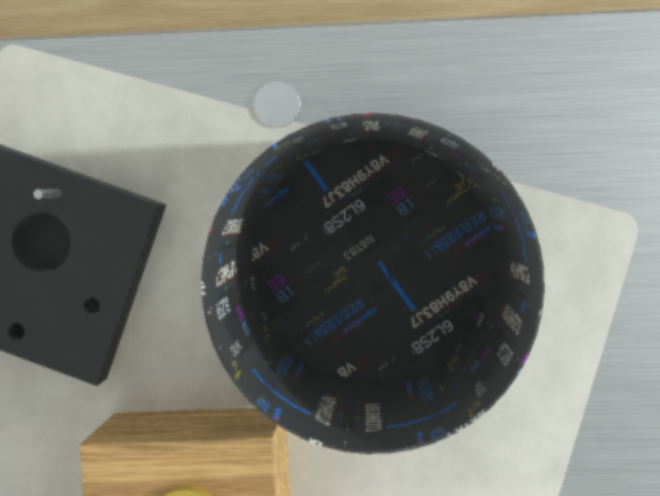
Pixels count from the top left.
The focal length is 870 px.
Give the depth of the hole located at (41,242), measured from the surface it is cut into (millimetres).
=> about 16 mm
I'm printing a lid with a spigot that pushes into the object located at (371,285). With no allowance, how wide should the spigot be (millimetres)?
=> about 133 mm
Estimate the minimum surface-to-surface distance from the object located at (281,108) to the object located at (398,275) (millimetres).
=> about 19 mm
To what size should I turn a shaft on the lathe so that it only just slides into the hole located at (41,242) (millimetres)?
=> about 31 mm
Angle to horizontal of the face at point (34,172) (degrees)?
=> about 0°
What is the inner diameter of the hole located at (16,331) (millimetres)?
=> about 9 mm
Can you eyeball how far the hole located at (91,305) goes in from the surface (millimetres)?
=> about 7 mm
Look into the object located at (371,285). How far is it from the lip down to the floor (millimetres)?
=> about 102 mm
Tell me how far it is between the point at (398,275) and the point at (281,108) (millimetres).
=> about 105 mm
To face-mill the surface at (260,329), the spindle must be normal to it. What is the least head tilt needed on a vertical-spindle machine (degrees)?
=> about 86°
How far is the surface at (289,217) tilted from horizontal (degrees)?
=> about 0°
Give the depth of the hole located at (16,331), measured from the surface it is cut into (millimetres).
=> about 13 mm
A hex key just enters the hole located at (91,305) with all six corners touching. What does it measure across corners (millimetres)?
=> about 9 mm
